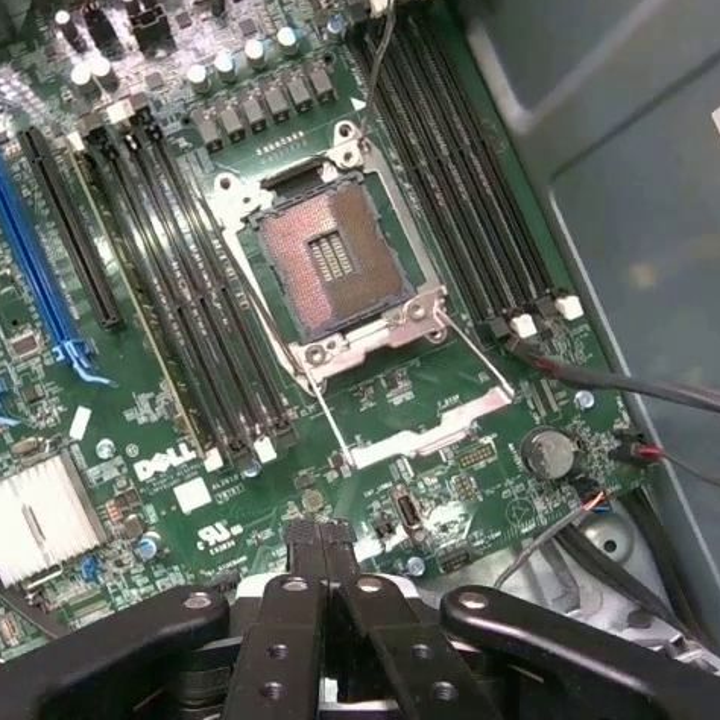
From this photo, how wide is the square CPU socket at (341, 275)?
48 mm
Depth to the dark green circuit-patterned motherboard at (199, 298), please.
250 mm
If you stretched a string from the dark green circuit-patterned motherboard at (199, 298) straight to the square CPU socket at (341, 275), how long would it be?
60 mm
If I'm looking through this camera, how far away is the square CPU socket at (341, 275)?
254 mm
